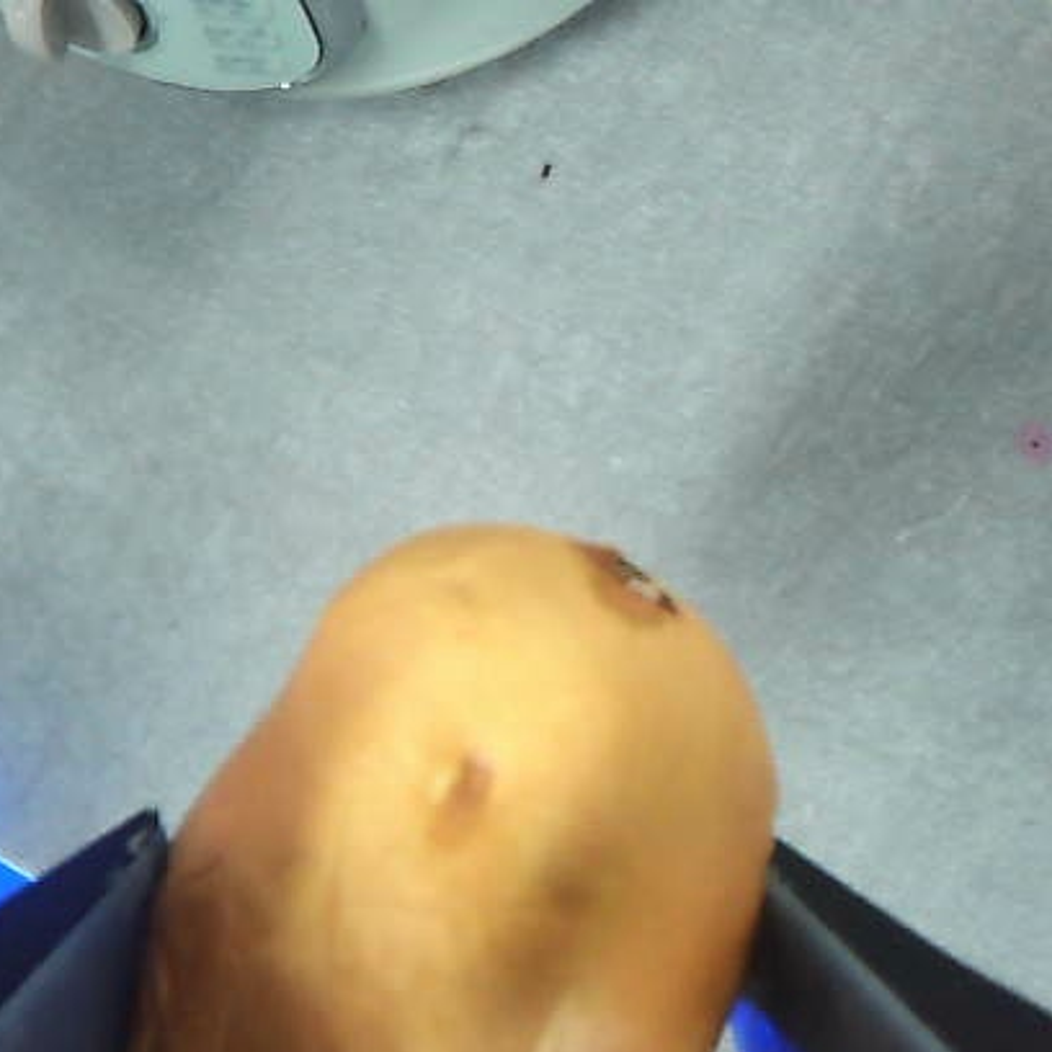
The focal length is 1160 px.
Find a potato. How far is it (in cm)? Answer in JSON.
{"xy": [462, 854], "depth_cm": 9.0}
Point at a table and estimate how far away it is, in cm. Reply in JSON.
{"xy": [952, 339], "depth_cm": 33.6}
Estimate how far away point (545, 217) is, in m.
0.34
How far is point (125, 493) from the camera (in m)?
0.35
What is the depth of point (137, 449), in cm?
35.0
